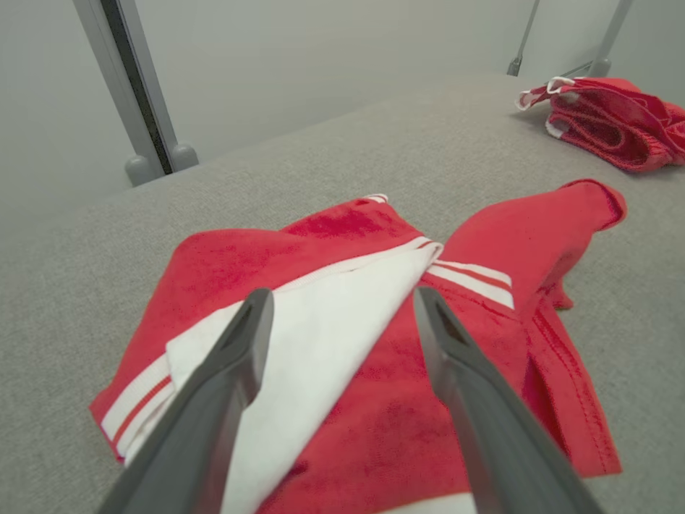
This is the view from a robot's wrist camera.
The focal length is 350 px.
- farther from camera (pixel (x=676, y=434) vs pixel (x=639, y=350)): Pixel (x=639, y=350)
- closer one (pixel (x=96, y=156), pixel (x=640, y=17)): Pixel (x=96, y=156)
- distance camera to pixel (x=145, y=239): 26 centimetres
- viewer distance to pixel (x=680, y=178): 33 centimetres
- line length pixel (x=640, y=17) to pixel (x=96, y=156): 132 centimetres
